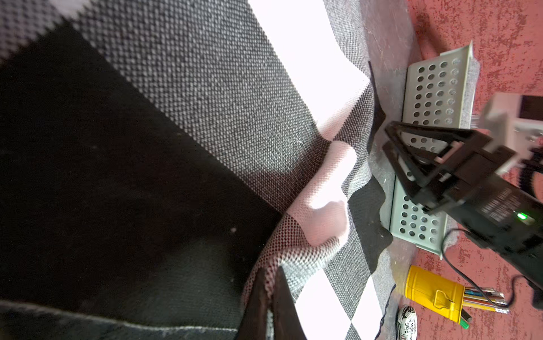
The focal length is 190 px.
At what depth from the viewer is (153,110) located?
3.38 inches

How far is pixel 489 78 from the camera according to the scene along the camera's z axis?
46.1 cm

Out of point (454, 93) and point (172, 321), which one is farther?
point (454, 93)

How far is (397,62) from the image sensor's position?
0.320 metres

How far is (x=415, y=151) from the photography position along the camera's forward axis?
221 mm

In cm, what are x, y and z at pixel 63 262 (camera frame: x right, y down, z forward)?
(-8.3, 3.6, 7.7)

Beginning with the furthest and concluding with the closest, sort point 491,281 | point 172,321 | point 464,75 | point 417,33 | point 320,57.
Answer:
point 491,281
point 417,33
point 464,75
point 320,57
point 172,321

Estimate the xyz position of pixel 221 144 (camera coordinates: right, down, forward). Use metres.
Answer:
(-0.028, -0.013, 0.108)

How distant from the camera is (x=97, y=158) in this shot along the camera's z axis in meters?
0.079

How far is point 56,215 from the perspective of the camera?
0.074m

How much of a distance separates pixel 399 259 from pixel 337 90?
489 mm

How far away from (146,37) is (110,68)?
0.74 inches

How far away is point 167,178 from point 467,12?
53.7 centimetres

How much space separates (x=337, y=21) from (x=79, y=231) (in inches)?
8.36

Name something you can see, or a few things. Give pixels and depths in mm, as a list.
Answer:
- pale mint basket (432, 97): 329 mm
- scarf (206, 102): 98 mm

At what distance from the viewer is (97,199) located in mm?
81

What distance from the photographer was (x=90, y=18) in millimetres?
70

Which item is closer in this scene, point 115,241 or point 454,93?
point 115,241
